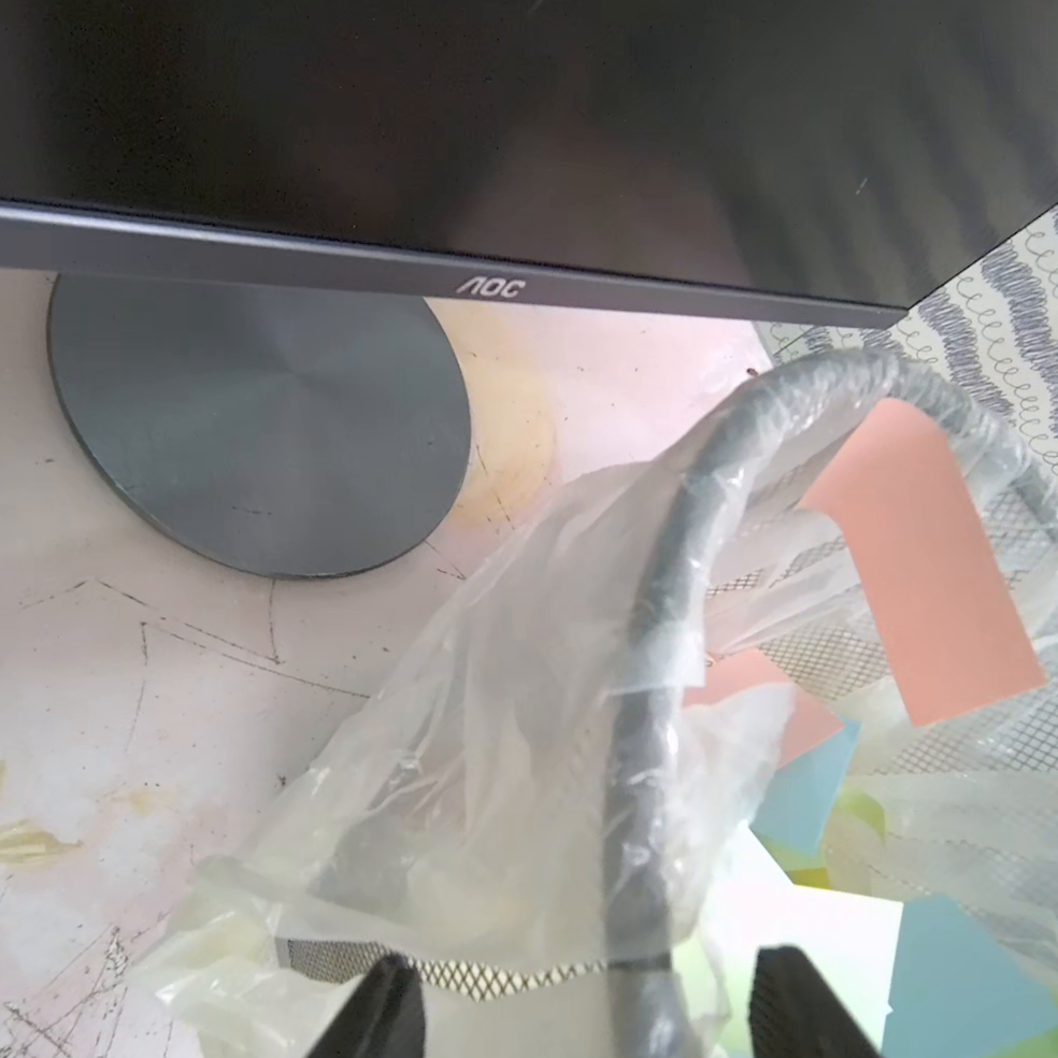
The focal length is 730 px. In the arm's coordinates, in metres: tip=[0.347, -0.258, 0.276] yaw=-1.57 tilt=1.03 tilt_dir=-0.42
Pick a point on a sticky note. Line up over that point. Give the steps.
Sticky note: at (892, 488)
Where the gripper would land: (590, 992)
Gap right in the image ≈ 0.116 m
Gap up in the image ≈ 0.118 m
Image right, in the arm's axes = (cos(yaw), sin(yaw)) = (cos(-1.57), sin(-1.57)) = (0.001, -1.000)
Image up, in the arm's axes = (-sin(yaw), cos(yaw)) = (1.000, 0.001)
Move = gap right × image right + gap up × image up = 0.116 × (0.001, -1.000) + 0.118 × (1.000, 0.001) = (0.118, -0.116) m
Target = tip + move = (0.347, -0.258) + (0.118, -0.116) = (0.465, -0.374) m
Distance to move = √(0.118² + (-0.116)²) = 0.165 m
Lined up before the move (within 0.02 m)? 0.165 ≥ 0.02, so no
